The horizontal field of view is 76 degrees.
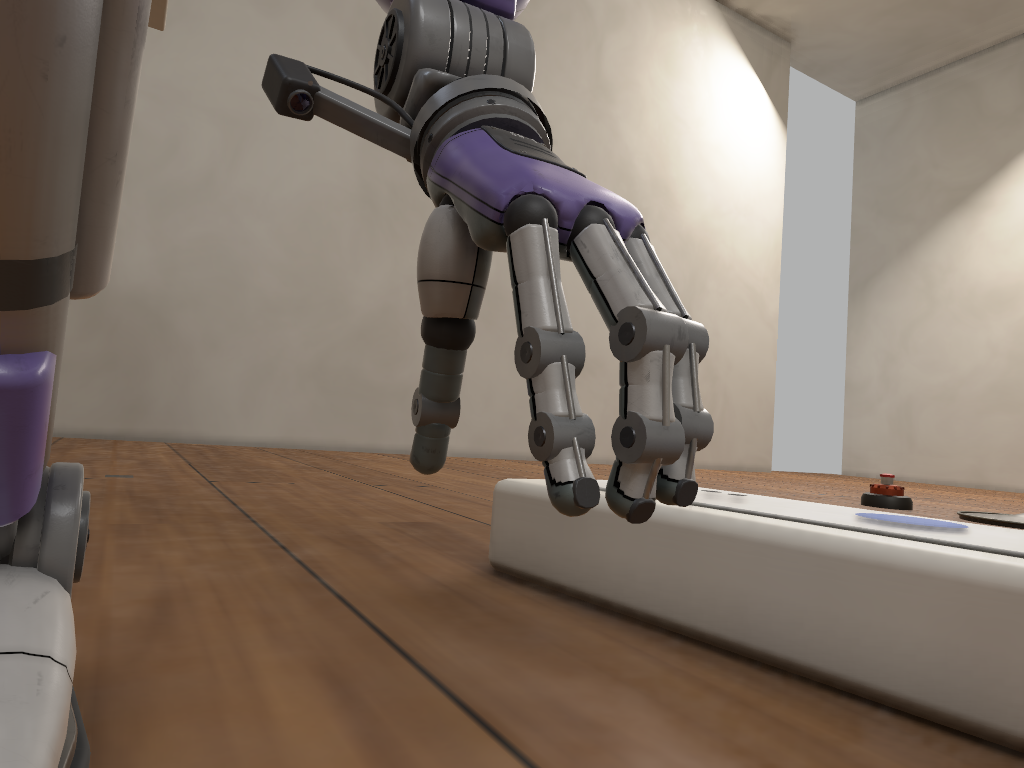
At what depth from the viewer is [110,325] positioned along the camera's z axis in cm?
210.7

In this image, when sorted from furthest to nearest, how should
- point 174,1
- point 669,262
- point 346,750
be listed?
1. point 669,262
2. point 174,1
3. point 346,750

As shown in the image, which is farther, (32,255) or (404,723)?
(404,723)

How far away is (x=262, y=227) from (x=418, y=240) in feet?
1.969

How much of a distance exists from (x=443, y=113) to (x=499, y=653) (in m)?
0.275

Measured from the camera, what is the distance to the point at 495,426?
111.14 inches

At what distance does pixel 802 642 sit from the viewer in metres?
0.350

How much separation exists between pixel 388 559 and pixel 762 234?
366.1 centimetres

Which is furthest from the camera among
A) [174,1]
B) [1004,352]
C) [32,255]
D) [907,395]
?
[907,395]

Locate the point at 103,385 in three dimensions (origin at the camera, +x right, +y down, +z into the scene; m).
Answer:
(-1.301, 0.005, 2.093)

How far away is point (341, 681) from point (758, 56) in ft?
14.029

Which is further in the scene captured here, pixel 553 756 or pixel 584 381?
pixel 584 381

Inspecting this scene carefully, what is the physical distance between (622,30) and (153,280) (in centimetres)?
247.4

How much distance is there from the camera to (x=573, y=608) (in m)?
0.464

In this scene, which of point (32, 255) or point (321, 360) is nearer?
point (32, 255)

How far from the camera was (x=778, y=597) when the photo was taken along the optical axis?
0.363 m

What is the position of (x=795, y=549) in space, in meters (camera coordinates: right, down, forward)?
(0.154, 0.090, 0.358)

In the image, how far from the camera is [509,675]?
1.075ft

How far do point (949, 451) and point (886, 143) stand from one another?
2.025m

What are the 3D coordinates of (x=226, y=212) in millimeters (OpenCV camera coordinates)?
(-996, -598, 2292)

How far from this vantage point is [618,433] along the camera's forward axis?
0.185 metres

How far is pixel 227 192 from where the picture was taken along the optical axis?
7.531 feet

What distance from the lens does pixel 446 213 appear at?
0.248m
